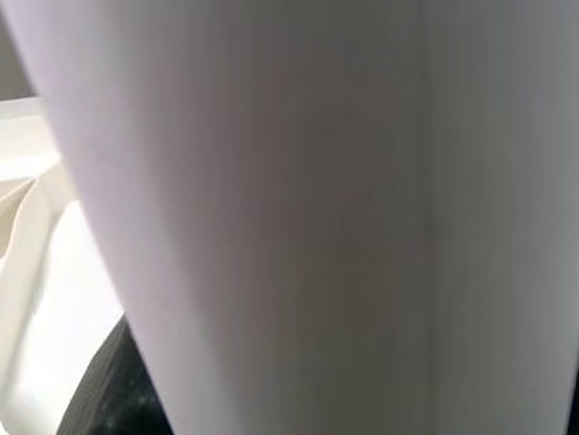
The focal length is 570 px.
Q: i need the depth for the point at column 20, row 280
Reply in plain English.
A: I'd say 0.28 m.
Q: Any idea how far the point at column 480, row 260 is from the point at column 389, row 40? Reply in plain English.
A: Looks like 0.02 m.
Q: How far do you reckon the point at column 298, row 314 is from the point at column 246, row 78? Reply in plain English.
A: About 0.02 m apart.
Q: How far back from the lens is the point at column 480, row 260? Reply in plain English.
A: About 0.05 m from the camera.
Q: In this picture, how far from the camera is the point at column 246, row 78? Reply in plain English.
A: It's 0.04 m away.
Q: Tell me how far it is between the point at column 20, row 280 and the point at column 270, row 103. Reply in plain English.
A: Straight line: 0.27 m.
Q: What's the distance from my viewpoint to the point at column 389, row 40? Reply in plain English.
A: 0.04 m.
